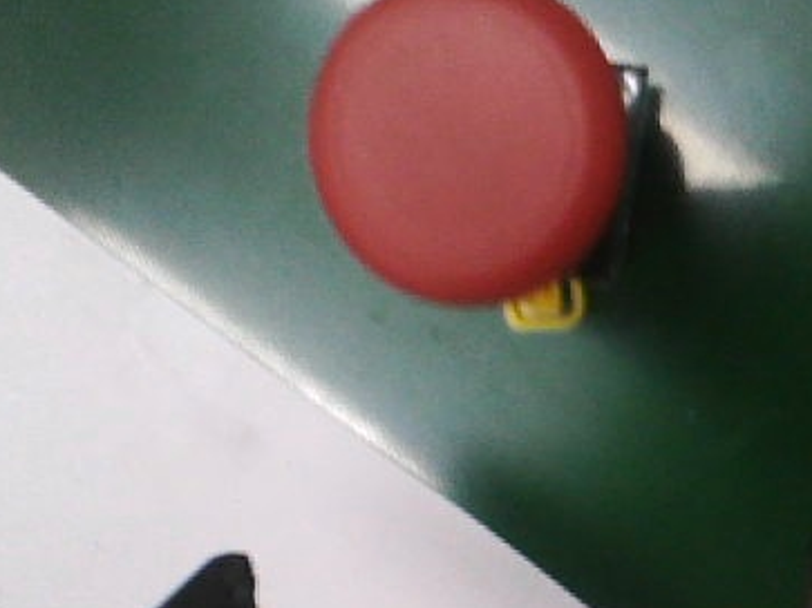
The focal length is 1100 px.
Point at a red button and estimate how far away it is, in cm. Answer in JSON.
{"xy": [466, 112], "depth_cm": 11.1}
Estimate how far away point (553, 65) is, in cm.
10.9
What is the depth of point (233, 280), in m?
0.213
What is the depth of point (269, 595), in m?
0.296
